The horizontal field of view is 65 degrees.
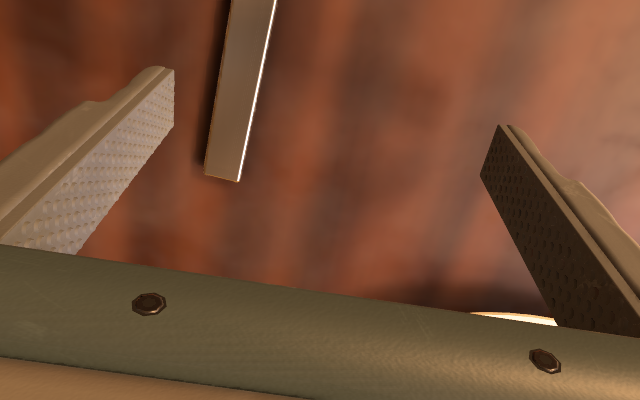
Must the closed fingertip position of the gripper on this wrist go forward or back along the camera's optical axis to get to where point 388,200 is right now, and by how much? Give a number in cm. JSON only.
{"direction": "forward", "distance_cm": 4.4}

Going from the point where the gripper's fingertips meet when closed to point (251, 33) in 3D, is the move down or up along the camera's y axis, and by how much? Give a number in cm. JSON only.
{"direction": "up", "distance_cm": 3.6}

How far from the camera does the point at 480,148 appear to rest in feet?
0.768

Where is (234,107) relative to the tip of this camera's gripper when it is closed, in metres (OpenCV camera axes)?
(-0.043, -0.009, 0.014)

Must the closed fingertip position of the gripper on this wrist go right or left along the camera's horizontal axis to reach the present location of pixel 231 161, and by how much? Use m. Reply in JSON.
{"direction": "left", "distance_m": 0.046}

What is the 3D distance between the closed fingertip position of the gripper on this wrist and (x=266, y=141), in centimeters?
4.3

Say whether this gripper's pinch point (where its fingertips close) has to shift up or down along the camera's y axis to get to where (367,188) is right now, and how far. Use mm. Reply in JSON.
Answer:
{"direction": "down", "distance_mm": 25}

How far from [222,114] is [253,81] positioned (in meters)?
0.021

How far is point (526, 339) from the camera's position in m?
0.079

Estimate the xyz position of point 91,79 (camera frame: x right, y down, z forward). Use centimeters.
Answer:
(-10.1, -5.3, 22.4)

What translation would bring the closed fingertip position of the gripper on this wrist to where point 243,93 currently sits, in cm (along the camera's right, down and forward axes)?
(-3.8, -1.5, 1.1)

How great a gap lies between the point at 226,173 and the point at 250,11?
0.242 ft

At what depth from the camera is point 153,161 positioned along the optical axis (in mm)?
243

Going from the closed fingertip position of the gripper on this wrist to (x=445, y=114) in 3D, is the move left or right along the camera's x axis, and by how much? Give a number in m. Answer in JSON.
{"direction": "right", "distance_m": 0.051}

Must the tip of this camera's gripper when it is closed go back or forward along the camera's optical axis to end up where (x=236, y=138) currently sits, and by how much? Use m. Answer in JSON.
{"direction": "forward", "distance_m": 0.021}

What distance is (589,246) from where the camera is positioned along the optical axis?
0.130 metres

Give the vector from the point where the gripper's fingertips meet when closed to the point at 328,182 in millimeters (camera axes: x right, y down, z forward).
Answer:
(-1, 22, 40)

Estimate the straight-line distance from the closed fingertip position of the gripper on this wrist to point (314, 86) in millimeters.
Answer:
26

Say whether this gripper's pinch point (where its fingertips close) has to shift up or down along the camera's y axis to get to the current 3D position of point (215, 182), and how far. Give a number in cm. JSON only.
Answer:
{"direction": "down", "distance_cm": 2.2}
